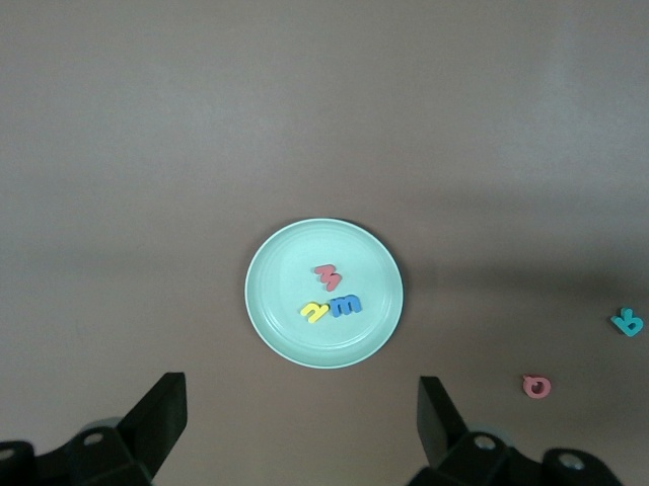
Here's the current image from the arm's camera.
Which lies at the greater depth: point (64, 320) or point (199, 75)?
Point (64, 320)

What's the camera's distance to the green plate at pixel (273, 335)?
524 millimetres

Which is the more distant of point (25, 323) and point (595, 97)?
Point (25, 323)

